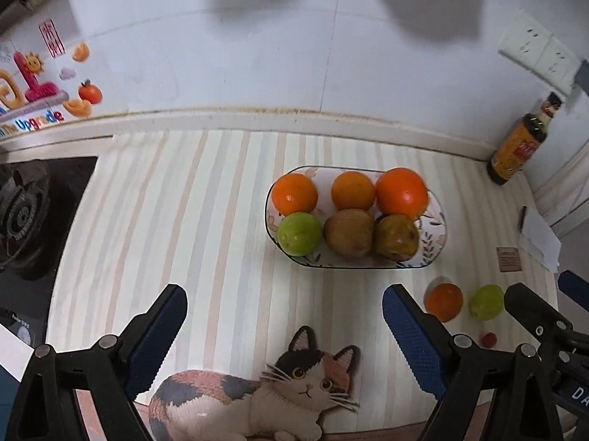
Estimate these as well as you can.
Find the true width of the green apple at (299, 233). (in cm) Say it as you would aloud. Answer: Five centimetres
In terms of distance to the camera, which is greater: the patterned plate or the green apple at (299, 233)? Answer: The patterned plate
What's the spatial distance between the green apple at (299, 233) and the patterned plate at (430, 225) in cm? Say it as you would aloud. Answer: Twenty-two centimetres
